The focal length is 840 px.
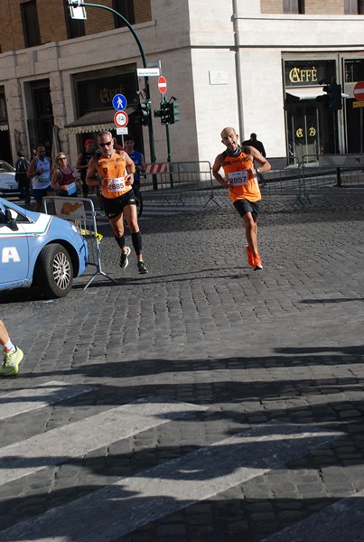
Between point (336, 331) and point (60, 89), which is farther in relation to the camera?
point (60, 89)

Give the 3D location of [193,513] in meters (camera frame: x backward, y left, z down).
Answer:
(-4.00, -0.06, 1.16)

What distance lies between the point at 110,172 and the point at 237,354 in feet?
17.0

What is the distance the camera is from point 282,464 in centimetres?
450

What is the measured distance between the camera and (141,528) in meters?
3.87

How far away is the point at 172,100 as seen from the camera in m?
32.9

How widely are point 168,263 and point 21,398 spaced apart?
22.2 ft

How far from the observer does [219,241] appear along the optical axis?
593 inches

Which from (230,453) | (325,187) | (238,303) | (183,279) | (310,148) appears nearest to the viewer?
(230,453)

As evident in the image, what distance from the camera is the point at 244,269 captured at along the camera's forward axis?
11.6m

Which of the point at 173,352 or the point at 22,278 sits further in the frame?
the point at 22,278

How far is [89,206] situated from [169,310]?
10.7 ft

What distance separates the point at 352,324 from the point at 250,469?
3557mm

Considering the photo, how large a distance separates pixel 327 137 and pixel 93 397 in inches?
1276

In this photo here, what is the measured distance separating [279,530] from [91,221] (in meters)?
8.22

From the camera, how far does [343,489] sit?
13.6ft

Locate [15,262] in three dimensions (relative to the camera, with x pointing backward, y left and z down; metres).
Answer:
(-9.72, 1.93, -0.10)

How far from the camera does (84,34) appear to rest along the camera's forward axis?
36.8 metres

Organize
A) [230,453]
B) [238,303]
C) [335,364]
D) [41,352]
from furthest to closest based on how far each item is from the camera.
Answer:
[238,303] > [41,352] > [335,364] > [230,453]

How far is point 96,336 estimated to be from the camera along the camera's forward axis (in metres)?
8.17

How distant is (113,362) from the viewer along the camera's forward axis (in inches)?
278

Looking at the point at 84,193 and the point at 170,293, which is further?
the point at 84,193

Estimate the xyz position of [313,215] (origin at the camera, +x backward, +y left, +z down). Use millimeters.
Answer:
(-18156, -2867, -1208)
